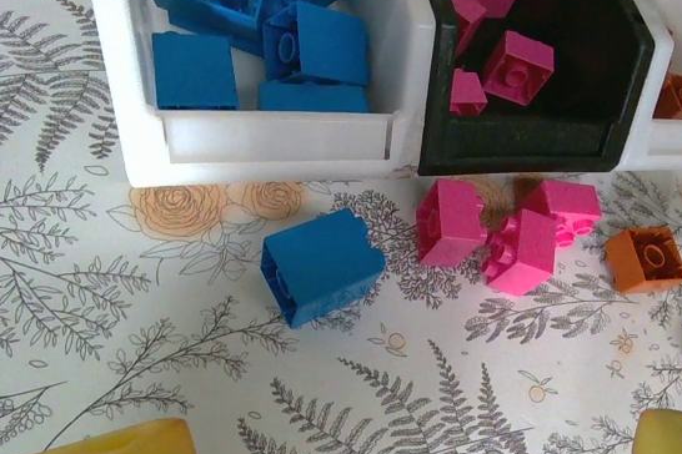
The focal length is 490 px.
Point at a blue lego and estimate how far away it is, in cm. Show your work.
Location: (320, 266)
Opposite edges: (269, 288), (368, 242)
Size in pixels = sqrt((368 - 269)^2 + (288 - 242)^2) = 109 px
Physical size: about 4.6 cm
Depth = focal length * physical size / size in pixels = 490 * 4.6 / 109 = 20.7 cm
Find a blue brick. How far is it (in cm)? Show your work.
Location: (312, 97)
Opposite edges: (258, 95), (366, 99)
Size in pixels = sqrt((366 - 258)^2 + (99 - 95)^2) = 108 px
Physical size: about 4.8 cm
Depth = focal length * physical size / size in pixels = 490 * 4.8 / 108 = 21.8 cm
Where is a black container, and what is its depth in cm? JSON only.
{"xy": [576, 5], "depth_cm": 26.8}
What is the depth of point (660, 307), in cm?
27.8
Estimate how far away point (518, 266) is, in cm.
22.5
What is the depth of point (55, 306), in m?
0.186
